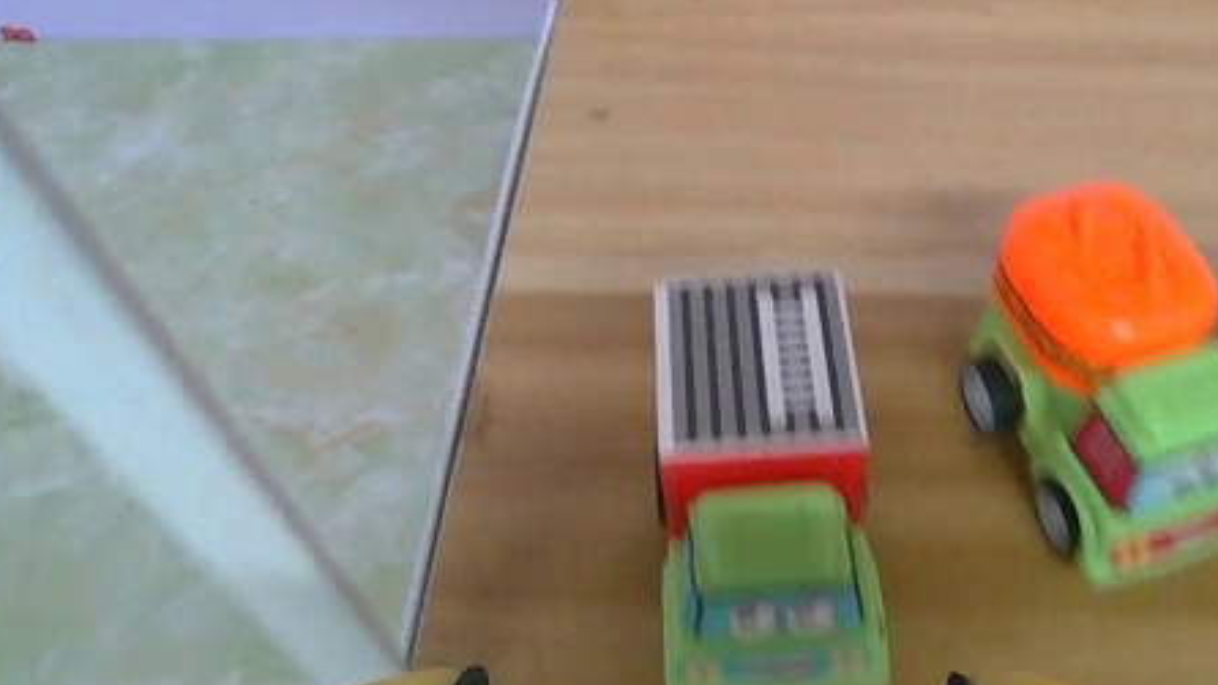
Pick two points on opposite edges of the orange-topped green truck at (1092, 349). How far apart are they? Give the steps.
Actual size ≈ 5.7 cm
Endpoints: (1037, 197), (1171, 569)
Size in the image = √((1171 - 1037)² + (569 - 197)²) = 395 px
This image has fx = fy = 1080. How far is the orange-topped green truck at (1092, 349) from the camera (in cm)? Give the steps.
Depth = focal length · actual size / size in the image = 1080 · 5.7 / 395 = 15.6 cm
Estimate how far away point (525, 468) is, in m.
0.174
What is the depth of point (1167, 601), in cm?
15.4
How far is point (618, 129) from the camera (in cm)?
22.3
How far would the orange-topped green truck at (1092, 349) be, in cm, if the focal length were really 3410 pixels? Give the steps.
Depth = focal length · actual size / size in the image = 3410 · 5.7 / 395 = 49.2 cm
